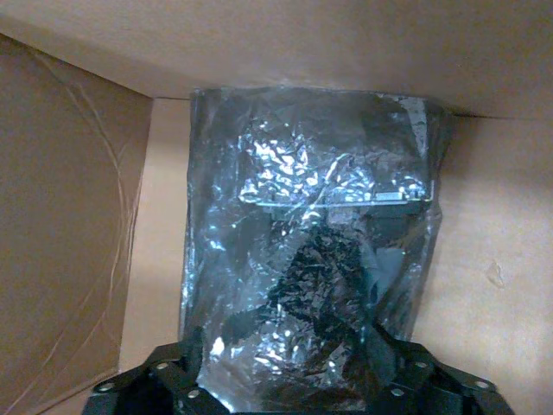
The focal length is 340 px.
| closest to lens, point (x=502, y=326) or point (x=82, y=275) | point (x=502, y=326) |
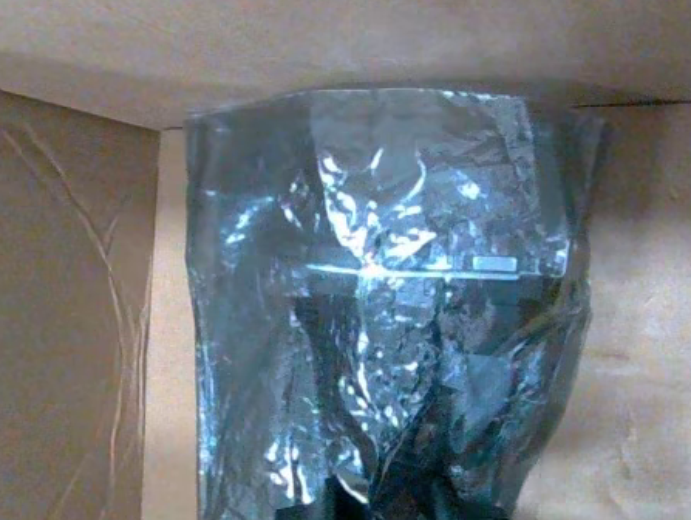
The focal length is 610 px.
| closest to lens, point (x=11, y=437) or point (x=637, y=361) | point (x=637, y=361) |
